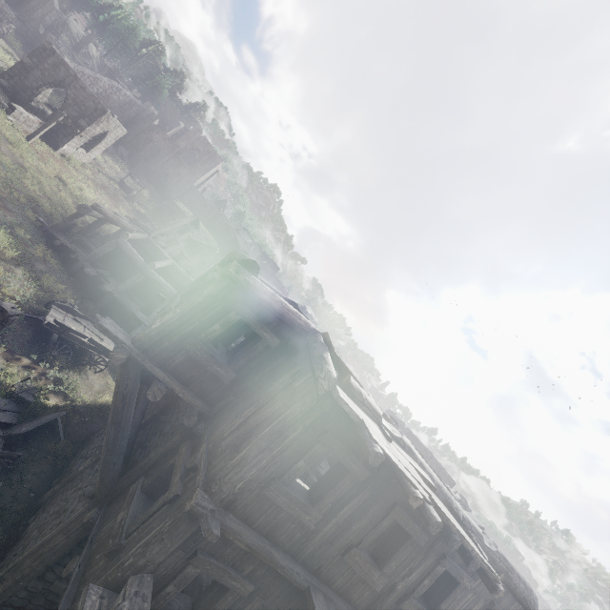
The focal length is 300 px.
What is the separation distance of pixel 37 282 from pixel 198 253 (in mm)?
10232

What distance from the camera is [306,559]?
5562mm

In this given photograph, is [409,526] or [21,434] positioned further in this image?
[21,434]

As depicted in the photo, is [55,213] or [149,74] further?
[149,74]

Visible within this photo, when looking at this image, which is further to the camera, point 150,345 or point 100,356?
point 100,356

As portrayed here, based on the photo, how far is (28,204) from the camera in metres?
16.8

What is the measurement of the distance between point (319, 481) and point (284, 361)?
2.52 meters

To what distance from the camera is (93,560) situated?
209 inches

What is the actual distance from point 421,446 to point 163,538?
118 ft

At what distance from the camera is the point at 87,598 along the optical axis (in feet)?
13.5

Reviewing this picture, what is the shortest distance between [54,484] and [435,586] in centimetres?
1078

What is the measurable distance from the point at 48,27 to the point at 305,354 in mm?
57370

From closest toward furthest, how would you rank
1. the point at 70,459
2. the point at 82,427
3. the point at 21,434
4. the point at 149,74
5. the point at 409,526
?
the point at 409,526, the point at 21,434, the point at 70,459, the point at 82,427, the point at 149,74

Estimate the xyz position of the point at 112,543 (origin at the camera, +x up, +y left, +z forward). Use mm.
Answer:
(-4073, 3276, 5203)

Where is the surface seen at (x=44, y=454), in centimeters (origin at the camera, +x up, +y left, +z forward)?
(-474, 829, 970)

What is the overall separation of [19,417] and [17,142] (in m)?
19.3

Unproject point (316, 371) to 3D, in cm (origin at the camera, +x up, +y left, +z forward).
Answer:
(-124, -22, 572)

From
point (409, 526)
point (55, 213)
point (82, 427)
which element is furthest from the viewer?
point (55, 213)

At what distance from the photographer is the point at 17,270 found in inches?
516

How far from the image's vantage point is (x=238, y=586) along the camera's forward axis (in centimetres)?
514

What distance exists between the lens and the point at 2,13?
3234cm

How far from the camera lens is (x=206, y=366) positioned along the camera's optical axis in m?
6.59

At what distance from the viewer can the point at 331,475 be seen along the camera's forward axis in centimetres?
567
